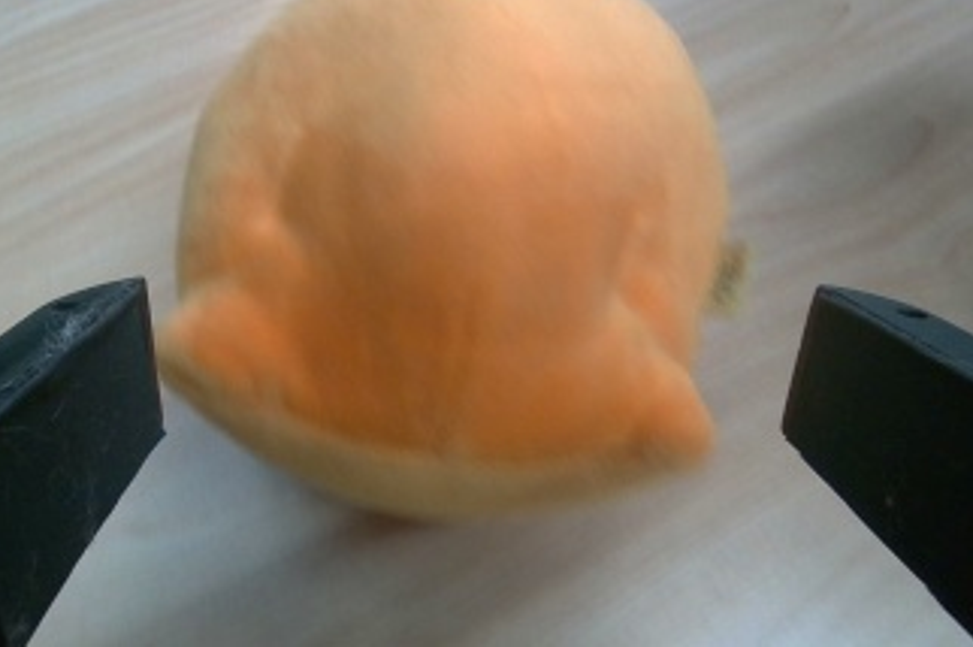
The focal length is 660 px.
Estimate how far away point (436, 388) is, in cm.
11.3
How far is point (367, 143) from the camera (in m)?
0.117
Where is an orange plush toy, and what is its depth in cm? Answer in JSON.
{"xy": [457, 188], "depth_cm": 11.1}
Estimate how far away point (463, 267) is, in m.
0.110
